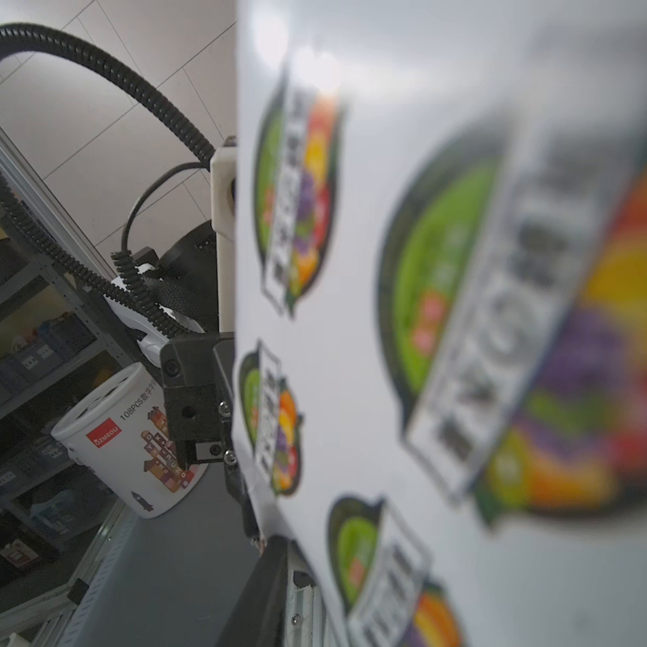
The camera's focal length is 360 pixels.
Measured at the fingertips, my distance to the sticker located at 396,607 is 3.0 centimeters.
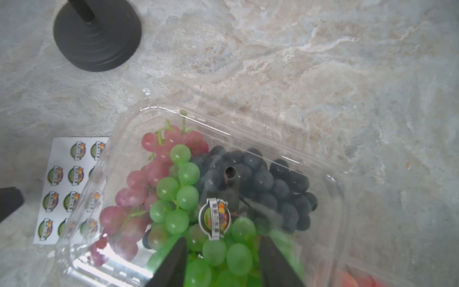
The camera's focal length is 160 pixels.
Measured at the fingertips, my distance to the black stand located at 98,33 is 28.7 centimeters.
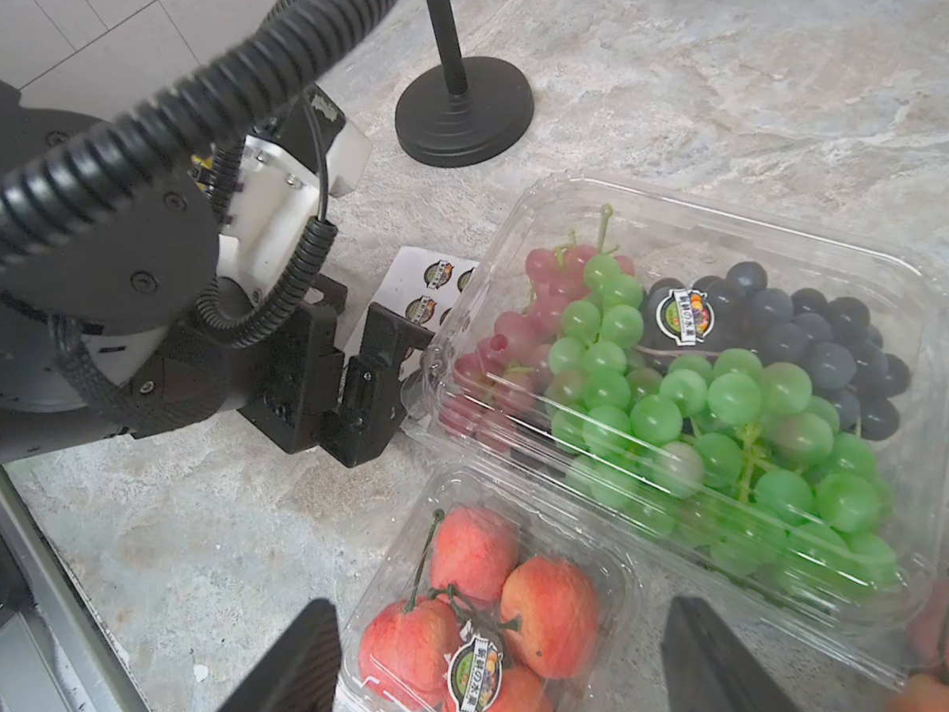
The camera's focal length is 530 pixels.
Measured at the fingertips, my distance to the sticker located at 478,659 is 13.8 centimeters.
